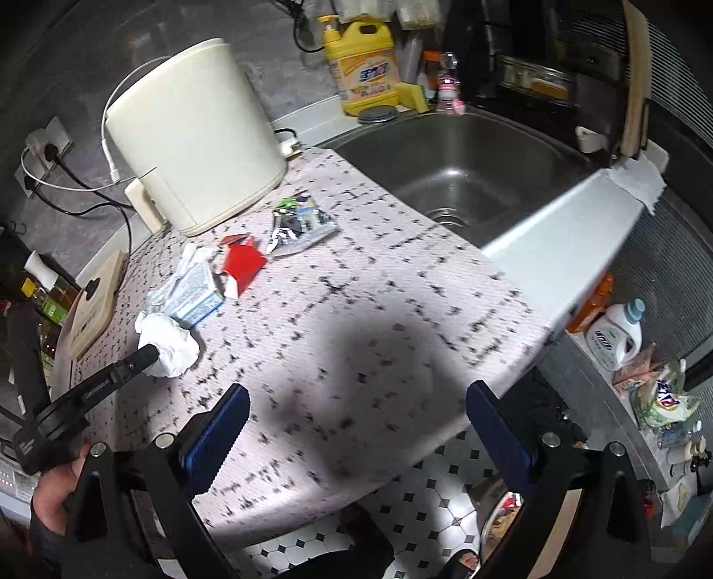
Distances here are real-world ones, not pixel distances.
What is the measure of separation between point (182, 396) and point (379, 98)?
1.996ft

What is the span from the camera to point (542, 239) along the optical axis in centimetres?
21.1

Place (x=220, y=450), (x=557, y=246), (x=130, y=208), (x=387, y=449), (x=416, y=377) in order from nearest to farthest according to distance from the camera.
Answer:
1. (x=220, y=450)
2. (x=387, y=449)
3. (x=416, y=377)
4. (x=557, y=246)
5. (x=130, y=208)

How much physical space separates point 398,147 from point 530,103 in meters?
0.276

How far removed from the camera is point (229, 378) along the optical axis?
0.215 metres

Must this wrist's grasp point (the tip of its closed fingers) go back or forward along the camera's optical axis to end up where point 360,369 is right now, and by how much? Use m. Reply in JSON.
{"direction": "forward", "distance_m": 0.064}

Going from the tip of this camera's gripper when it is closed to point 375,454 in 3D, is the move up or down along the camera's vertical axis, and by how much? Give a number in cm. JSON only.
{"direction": "down", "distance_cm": 6.0}

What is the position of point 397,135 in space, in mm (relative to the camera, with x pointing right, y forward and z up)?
(78, 445, 324)

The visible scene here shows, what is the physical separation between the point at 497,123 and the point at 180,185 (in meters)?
0.529

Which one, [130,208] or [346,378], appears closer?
[346,378]

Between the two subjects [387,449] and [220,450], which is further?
[387,449]

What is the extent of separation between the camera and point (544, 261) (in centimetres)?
20.0

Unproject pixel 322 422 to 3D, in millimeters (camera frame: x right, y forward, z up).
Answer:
(-23, 178, -82)

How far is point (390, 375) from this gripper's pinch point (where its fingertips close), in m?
0.061

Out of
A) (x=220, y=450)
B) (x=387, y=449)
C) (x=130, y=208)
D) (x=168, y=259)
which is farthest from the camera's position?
(x=130, y=208)

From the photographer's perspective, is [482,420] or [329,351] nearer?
[482,420]

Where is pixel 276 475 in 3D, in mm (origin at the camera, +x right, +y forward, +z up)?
(-57, 162, -121)

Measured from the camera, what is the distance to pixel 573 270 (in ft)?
0.619

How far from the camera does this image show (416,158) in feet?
1.599

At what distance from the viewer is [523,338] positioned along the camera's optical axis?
172 mm

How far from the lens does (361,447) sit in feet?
0.533

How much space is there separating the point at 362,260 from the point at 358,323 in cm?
6.2

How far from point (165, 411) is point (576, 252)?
1.419 feet

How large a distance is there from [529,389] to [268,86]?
123.7 cm

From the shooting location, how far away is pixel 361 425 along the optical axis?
0.171m

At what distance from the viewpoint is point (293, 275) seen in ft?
0.855

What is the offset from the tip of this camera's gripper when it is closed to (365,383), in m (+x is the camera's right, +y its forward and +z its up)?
(0.006, 0.057, -0.018)
